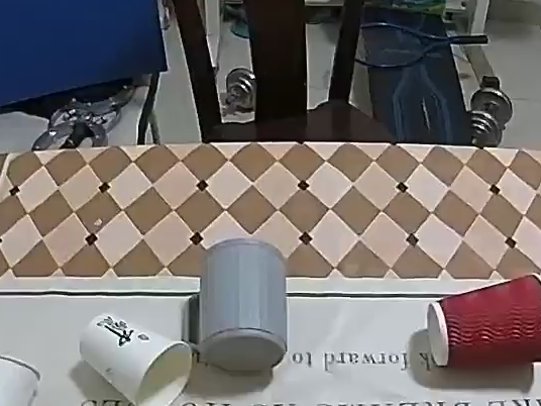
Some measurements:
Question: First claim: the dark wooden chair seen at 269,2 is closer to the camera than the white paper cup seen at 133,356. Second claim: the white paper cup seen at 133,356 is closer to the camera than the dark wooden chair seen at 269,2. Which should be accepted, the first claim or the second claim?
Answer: the second claim

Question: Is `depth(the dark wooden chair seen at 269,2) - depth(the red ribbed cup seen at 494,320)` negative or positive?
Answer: positive

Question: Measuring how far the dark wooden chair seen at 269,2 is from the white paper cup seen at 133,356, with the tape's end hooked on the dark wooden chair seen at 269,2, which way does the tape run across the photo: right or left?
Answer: left

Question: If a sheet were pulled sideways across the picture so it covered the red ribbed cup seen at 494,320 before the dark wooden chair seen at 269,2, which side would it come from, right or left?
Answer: right

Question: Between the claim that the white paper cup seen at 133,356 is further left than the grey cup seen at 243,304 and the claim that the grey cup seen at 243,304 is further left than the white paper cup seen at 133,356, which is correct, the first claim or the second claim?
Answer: the first claim

